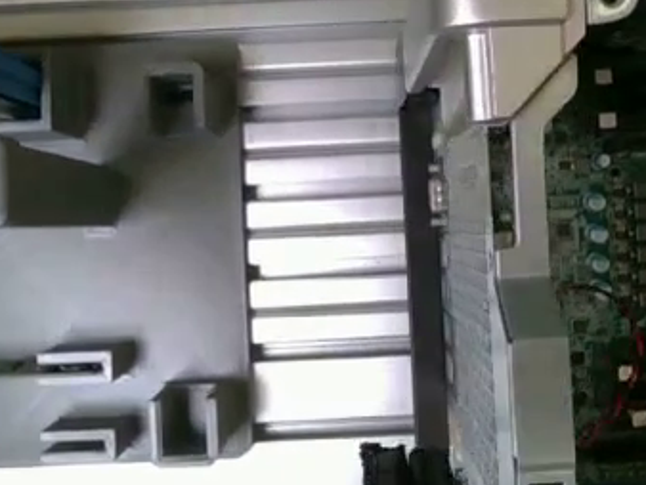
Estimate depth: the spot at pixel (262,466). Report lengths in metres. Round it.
0.38 metres.

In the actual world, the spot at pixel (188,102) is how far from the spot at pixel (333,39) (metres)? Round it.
0.08 metres.

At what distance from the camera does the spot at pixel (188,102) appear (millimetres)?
357 millimetres.

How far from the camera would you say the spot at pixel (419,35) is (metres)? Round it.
0.25 metres.

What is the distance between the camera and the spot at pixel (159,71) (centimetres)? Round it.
33 centimetres.

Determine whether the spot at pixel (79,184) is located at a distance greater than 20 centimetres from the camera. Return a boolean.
True

